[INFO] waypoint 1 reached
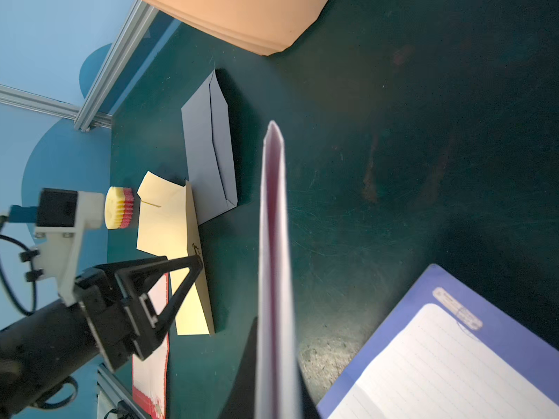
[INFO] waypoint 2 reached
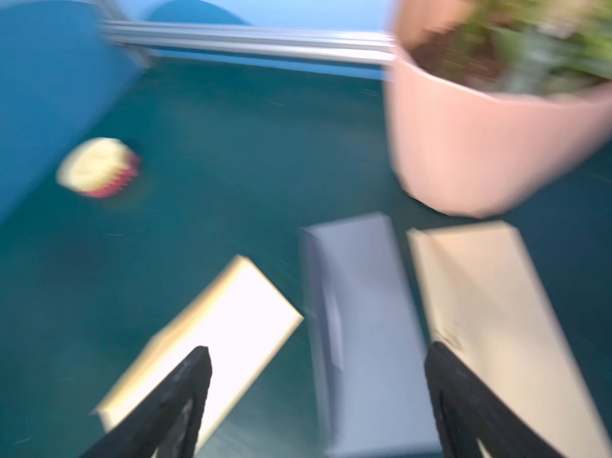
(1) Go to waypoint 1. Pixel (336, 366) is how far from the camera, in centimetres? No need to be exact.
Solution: 22
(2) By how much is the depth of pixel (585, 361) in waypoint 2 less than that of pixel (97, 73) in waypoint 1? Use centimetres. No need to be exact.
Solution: 34
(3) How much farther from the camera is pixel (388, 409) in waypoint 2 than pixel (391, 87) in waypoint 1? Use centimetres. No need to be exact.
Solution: 5
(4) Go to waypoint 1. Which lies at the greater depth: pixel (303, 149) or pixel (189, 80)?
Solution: pixel (189, 80)
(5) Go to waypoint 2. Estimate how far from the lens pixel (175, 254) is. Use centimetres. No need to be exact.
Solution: 37
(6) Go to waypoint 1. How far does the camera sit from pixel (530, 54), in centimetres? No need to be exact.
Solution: 16
